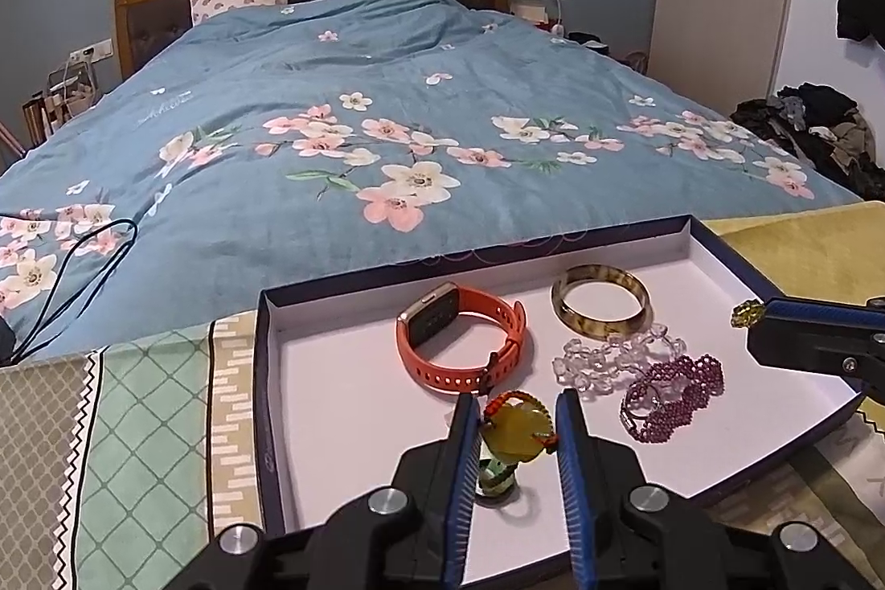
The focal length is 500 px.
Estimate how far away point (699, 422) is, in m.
0.236
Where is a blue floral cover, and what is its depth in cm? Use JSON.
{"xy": [387, 123], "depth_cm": 75.1}
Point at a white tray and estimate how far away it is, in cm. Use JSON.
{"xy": [346, 409], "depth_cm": 23.2}
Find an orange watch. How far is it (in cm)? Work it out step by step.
Pixel: (449, 301)
Edge pixels: (396, 322), (519, 359)
Apparent size = sqrt((519 - 396)**2 + (359 - 322)**2) = 128 px
Actual size ~ 6.6 cm
Depth = focal length * actual size / apparent size = 500 * 6.6 / 128 = 25.8 cm
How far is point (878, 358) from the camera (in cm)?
12.1
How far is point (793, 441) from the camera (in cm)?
19.2
